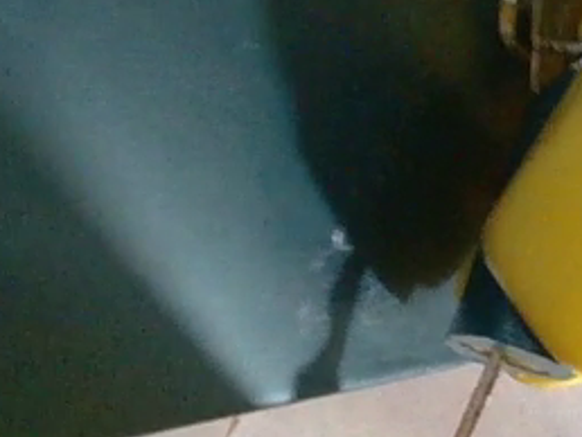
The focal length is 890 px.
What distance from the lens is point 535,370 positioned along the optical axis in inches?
2.90

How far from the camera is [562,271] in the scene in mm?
66

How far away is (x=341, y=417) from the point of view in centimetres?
24.1

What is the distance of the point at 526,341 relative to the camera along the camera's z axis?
0.070 metres

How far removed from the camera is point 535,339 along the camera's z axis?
2.76 inches

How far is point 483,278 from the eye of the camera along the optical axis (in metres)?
0.073
